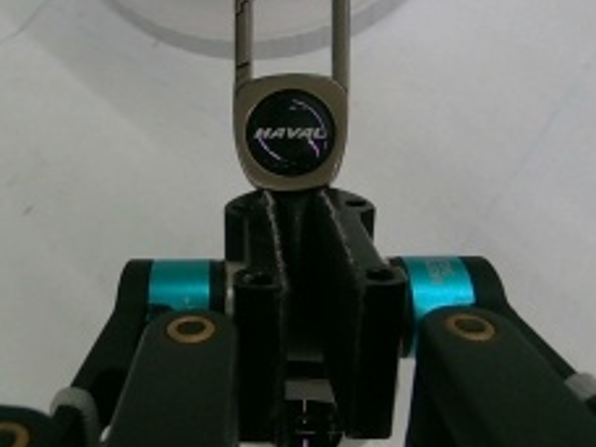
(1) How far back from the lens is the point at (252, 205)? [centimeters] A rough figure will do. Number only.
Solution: 12
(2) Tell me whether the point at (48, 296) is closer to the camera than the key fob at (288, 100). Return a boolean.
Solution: false
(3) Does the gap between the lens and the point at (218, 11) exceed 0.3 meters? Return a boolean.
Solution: false
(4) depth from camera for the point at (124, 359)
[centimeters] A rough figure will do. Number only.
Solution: 8
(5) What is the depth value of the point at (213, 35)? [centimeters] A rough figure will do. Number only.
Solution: 22
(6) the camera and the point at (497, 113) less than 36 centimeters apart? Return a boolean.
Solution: true
